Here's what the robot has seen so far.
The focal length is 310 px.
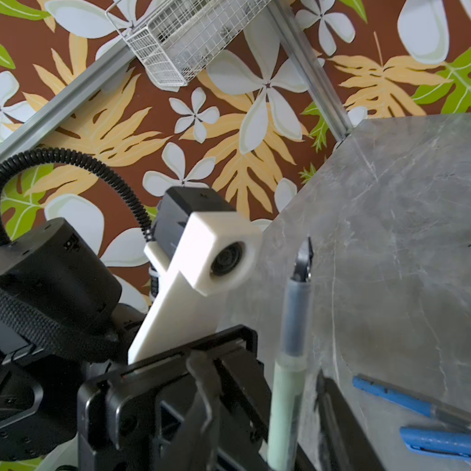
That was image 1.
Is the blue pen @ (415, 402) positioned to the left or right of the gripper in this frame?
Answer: Right
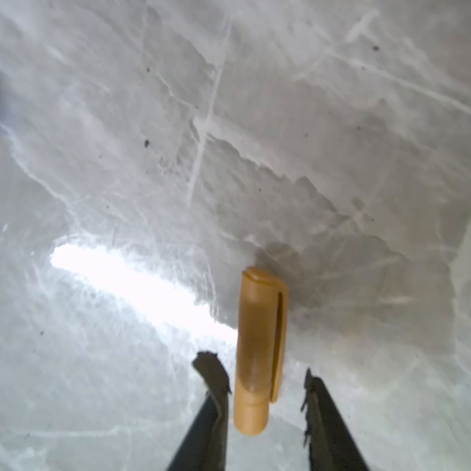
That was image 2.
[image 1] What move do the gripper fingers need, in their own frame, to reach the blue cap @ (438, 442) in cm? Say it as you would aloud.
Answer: Fourteen centimetres right, seventeen centimetres down, eight centimetres forward
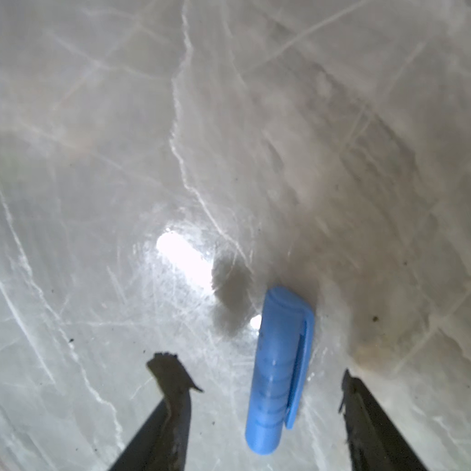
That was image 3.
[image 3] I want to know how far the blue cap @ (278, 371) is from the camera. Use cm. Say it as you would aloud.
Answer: Ten centimetres
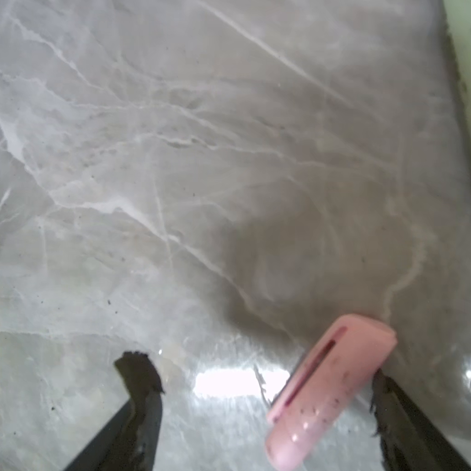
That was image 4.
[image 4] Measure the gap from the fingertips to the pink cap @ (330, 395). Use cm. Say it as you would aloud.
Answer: Two centimetres
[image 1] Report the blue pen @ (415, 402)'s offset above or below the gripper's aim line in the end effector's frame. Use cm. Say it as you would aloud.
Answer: Seventeen centimetres down
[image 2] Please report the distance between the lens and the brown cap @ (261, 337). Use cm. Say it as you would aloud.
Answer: Ten centimetres
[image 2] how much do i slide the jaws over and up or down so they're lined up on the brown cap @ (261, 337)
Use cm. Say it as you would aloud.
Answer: Zero centimetres right, one centimetre up
